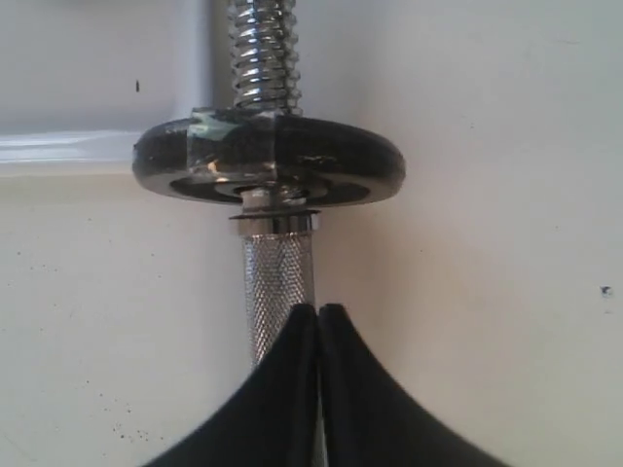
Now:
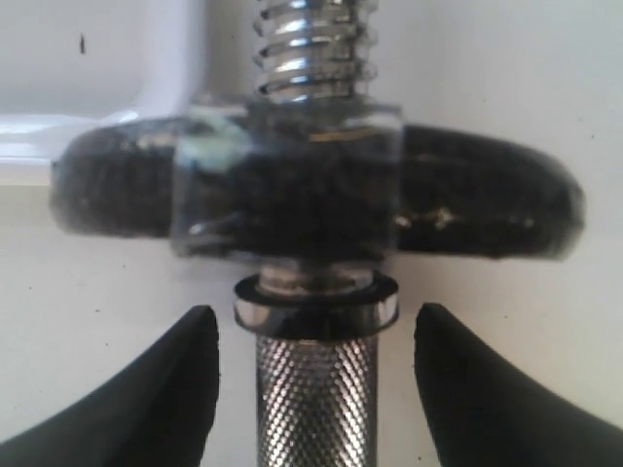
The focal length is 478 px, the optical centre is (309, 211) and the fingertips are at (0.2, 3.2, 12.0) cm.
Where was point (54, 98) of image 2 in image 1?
[120, 120]
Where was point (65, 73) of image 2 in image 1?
[127, 104]
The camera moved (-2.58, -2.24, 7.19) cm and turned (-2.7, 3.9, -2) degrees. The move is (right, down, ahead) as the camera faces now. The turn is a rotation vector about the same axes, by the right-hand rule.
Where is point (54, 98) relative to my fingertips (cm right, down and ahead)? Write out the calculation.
In image 1: (120, 120)
Lens distortion: small
Without the rotation = (120, 120) rotated by (2.7, -3.9, 2) degrees = (83, 86)
Shift in x = 83 - 54 = 29 px
Pixels from centre = 83 - 309 = -226 px
Depth = (focal length * move right - pixels from centre * move ahead) / shift = (478 * (-2.58) - (-226) * 7.19) / 29 = (-1233.24 - (-1624.94)) / 29 = 391.7 / 29 = 13.5 cm
Right of the camera = (x - centre x) * depth / focal length = (54 - 309) * 13.5 / 478 = -7.2 cm
Down from the camera = (y - centre y) * depth / focal length = (98 - 211) * 13.5 / 478 = -3.2 cm
Offset = (right, down, depth) - fingertips = (-7.2, -3.2, 13.5) - (0.2, 3.2, 12.0) = (-7.4, -6.4, 1.5) cm
Would the fingertips close on that exact spot? no
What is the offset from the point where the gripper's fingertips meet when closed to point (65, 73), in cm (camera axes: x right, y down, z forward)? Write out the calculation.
In image 1: (127, 104)
Lens distortion: small
Without the rotation = (127, 104) rotated by (2.7, -3.9, 2) degrees = (91, 69)
Shift in x = 91 - 65 = 26 px
Pixels from centre = 91 - 309 = -218 px
Depth = (focal length * move right - pixels from centre * move ahead) / shift = (478 * (-2.58) - (-218) * 7.19) / 26 = (-1233.24 - (-1567.42)) / 26 = 334.18 / 26 = 12.9 cm
Right of the camera = (x - centre x) * depth / focal length = (65 - 309) * 12.9 / 478 = -6.6 cm
Down from the camera = (y - centre y) * depth / focal length = (73 - 211) * 12.9 / 478 = -3.7 cm
Offset = (right, down, depth) - fingertips = (-6.6, -3.7, 12.9) - (0.2, 3.2, 12.0) = (-6.8, -6.9, 0.9) cm
Would the fingertips close on that exact spot? no
